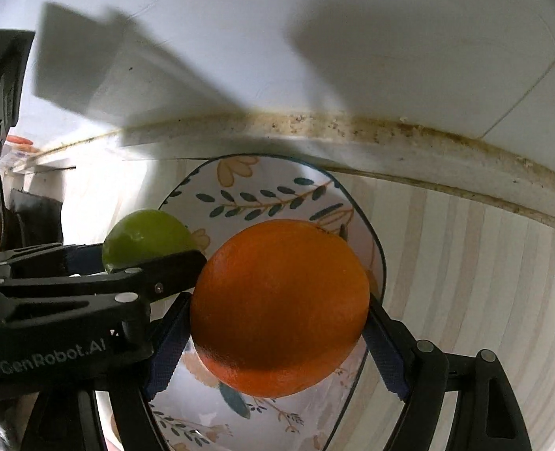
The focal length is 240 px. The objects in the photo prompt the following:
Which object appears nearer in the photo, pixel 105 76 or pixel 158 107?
pixel 105 76

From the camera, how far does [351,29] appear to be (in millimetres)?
52

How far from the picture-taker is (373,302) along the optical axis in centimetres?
10.0

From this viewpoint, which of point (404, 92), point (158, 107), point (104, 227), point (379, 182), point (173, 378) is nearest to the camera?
point (404, 92)

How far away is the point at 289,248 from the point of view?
9.4cm

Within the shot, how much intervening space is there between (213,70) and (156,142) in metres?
0.094

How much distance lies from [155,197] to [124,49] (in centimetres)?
15.2

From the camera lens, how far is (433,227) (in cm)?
13.5

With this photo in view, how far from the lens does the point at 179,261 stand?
0.359ft

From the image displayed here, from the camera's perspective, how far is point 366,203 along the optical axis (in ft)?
0.491

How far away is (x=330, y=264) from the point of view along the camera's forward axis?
94 mm

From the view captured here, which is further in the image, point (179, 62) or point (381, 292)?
point (381, 292)

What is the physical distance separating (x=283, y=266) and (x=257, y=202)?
76 millimetres

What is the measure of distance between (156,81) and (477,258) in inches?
8.58

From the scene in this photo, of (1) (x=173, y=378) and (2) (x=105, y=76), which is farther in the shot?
(1) (x=173, y=378)

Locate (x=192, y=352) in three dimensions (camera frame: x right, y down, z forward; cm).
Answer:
(-6.9, 10.3, 17.1)

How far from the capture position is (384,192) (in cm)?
14.6

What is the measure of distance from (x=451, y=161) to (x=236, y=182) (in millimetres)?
130

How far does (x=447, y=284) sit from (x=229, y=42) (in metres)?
0.176

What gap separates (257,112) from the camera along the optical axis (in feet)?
0.412

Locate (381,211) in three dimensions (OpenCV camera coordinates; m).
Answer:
(0.066, -0.009, 0.146)

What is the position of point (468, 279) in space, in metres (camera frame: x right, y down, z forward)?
(0.129, 0.035, 0.124)

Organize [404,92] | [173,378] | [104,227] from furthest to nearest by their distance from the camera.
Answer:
[104,227], [173,378], [404,92]
